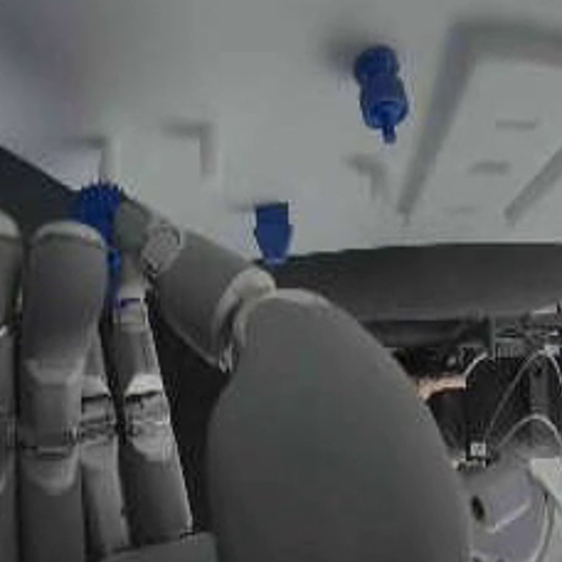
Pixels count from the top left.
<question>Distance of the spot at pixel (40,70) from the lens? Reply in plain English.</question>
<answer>Along the camera's viewing axis, the spot at pixel (40,70) is 7.6 centimetres out.</answer>
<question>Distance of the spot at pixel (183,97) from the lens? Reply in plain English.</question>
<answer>Along the camera's viewing axis, the spot at pixel (183,97) is 10.2 centimetres out.</answer>
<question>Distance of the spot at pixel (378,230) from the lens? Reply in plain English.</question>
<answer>Along the camera's viewing axis, the spot at pixel (378,230) is 21.8 centimetres out.</answer>
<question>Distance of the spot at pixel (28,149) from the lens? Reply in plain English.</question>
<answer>Along the camera's viewing axis, the spot at pixel (28,149) is 10.3 centimetres out.</answer>
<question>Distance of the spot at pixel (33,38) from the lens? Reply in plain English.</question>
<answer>Along the camera's viewing axis, the spot at pixel (33,38) is 6.6 centimetres out.</answer>
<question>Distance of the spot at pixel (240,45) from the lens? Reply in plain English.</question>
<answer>Along the camera's viewing axis, the spot at pixel (240,45) is 8.8 centimetres out.</answer>
